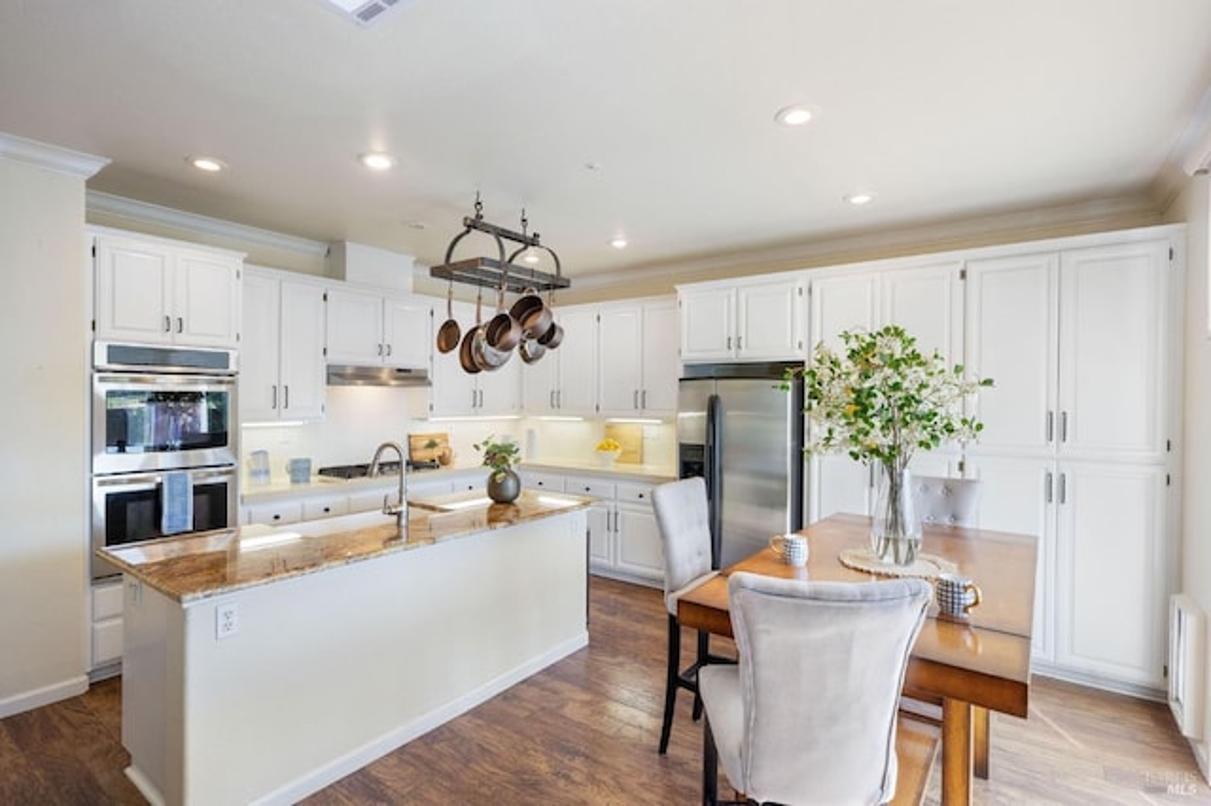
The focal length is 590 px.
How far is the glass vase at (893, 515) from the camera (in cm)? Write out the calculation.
Edges: (896, 467), (897, 566)
Physical size ≈ 37.6 cm
Apparent size = √((897 − 896)² + (566 − 467)²) = 99 px
Depth = focal length × physical size / apparent size = 590 × 37.6 / 99 = 224.1 cm
